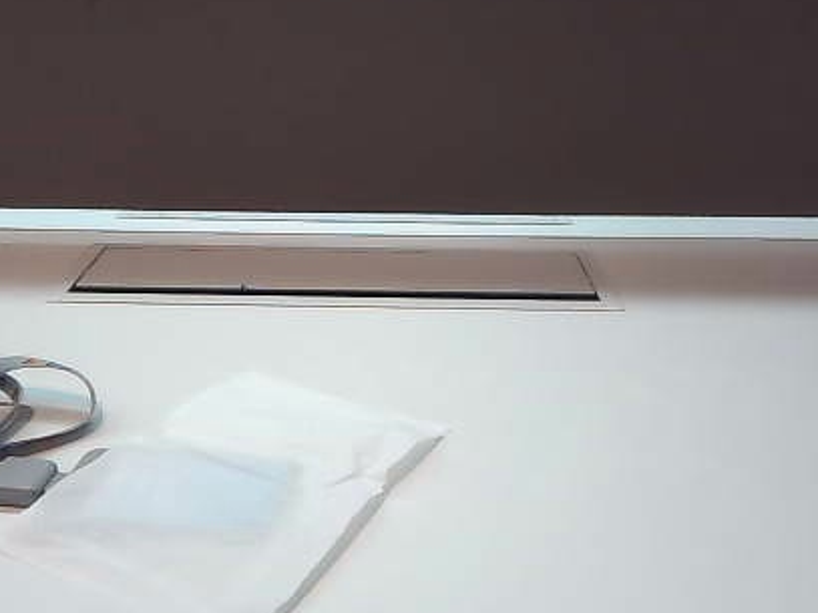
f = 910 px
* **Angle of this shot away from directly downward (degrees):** 67
